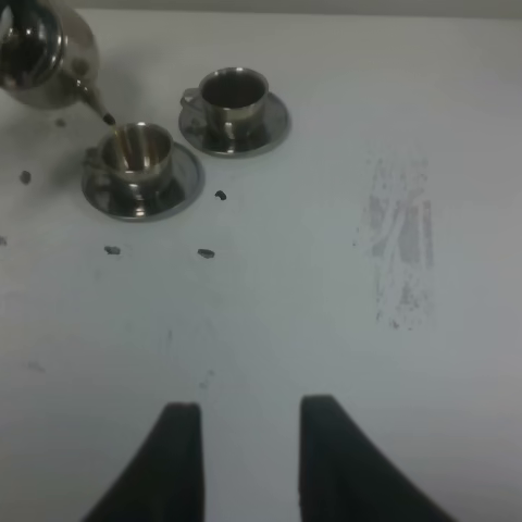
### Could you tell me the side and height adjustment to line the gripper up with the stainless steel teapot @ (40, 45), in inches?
left 4.1 inches, then up 1.5 inches

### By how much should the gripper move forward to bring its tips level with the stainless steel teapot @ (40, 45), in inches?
13.2 inches

